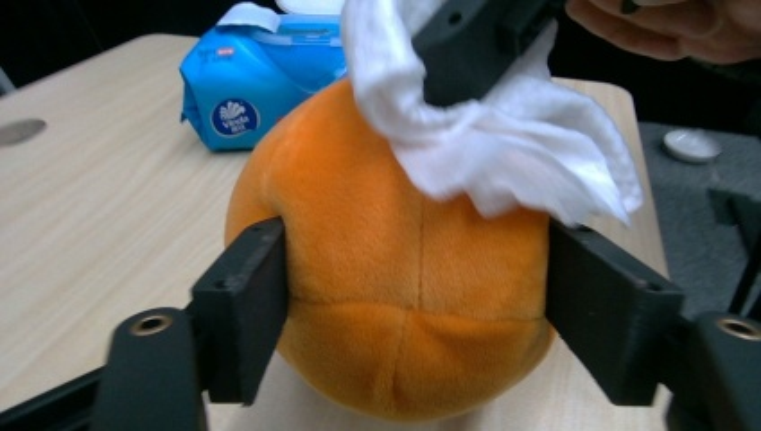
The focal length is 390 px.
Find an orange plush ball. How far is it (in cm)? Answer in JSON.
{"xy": [419, 333], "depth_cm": 8.3}
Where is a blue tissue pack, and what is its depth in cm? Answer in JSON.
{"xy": [255, 67], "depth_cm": 27.2}
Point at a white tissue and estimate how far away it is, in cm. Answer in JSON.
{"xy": [524, 148], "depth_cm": 8.6}
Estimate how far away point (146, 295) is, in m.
0.213
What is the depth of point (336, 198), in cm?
8.4
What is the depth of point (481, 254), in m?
0.082
